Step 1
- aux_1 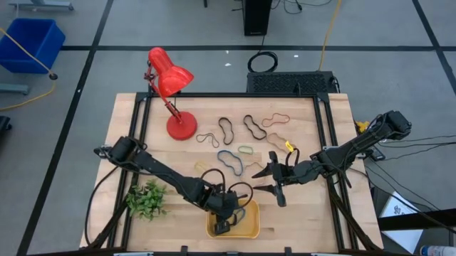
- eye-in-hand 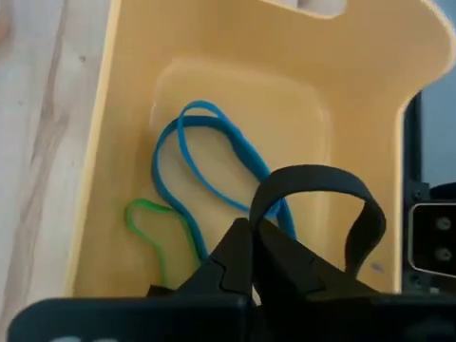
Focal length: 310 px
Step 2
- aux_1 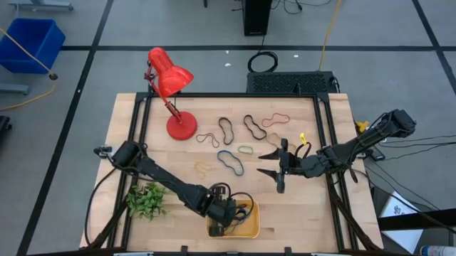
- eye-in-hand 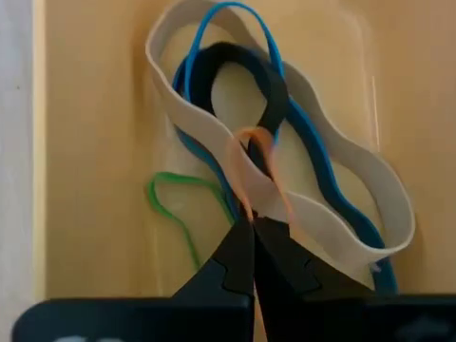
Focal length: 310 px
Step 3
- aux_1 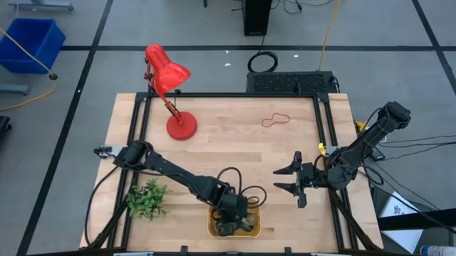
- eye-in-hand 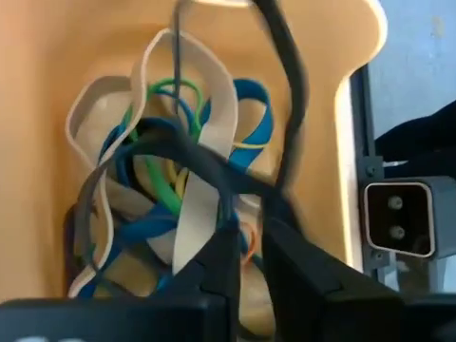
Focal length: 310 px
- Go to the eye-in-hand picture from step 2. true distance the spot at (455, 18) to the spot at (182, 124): 112 millimetres
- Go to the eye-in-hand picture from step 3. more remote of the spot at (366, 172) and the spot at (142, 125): the spot at (366, 172)
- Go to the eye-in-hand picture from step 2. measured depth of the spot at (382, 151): 151 millimetres
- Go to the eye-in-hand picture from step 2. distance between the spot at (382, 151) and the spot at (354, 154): 16 millimetres
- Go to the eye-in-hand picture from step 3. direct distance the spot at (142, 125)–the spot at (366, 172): 154 millimetres
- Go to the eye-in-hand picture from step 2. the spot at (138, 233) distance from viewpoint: 136 millimetres
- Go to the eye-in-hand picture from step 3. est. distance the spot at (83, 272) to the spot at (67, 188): 43 millimetres
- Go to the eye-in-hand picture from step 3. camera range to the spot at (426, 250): 171 millimetres
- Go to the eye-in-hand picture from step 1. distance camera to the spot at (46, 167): 152 millimetres
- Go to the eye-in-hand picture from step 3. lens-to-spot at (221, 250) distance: 79 millimetres
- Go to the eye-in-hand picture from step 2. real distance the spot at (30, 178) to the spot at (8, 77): 50 millimetres
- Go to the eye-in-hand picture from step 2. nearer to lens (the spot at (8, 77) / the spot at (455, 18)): the spot at (455, 18)
